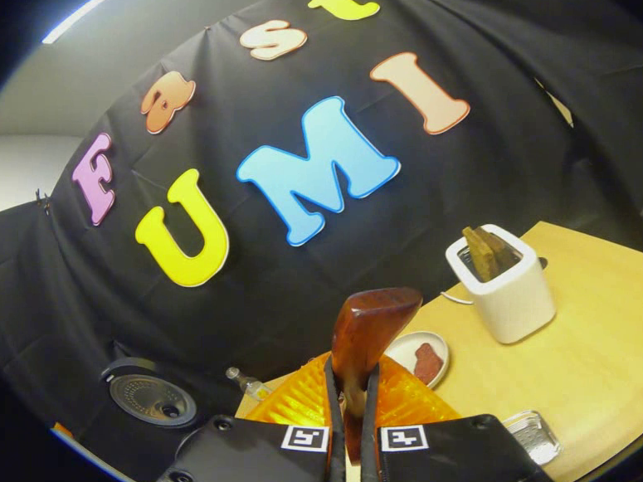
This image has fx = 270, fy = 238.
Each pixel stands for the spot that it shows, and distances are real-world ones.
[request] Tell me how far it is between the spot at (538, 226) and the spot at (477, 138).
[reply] 331mm
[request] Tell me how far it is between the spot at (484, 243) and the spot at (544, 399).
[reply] 304mm
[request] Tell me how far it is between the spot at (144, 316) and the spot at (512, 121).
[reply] 1470mm
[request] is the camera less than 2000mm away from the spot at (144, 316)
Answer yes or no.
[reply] yes
